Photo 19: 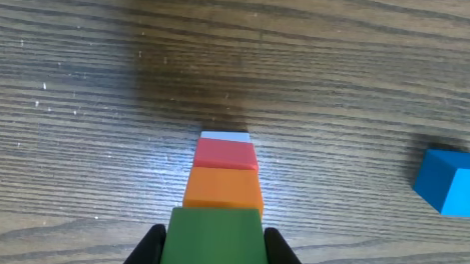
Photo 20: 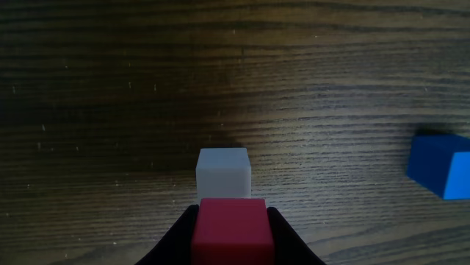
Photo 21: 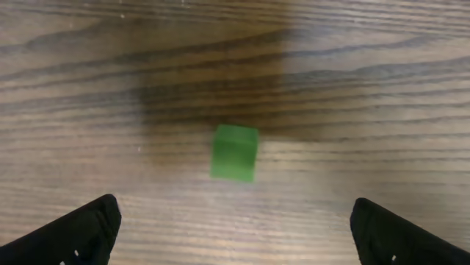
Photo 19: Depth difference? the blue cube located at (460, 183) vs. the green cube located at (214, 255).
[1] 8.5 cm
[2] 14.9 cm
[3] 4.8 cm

1

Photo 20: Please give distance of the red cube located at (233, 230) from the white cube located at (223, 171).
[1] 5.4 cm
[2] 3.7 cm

2

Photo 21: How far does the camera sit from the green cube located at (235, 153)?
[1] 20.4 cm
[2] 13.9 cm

2

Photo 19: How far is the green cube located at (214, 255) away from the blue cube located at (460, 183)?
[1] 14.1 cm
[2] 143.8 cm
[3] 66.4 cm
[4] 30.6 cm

1

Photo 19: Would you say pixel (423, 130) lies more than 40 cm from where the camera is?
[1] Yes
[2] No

2

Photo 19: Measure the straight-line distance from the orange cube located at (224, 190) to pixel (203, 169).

1.7 cm

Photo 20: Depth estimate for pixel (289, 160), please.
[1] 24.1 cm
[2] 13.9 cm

2

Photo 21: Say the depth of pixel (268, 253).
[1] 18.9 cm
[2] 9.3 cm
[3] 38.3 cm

1

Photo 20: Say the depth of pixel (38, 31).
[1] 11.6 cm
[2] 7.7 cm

1

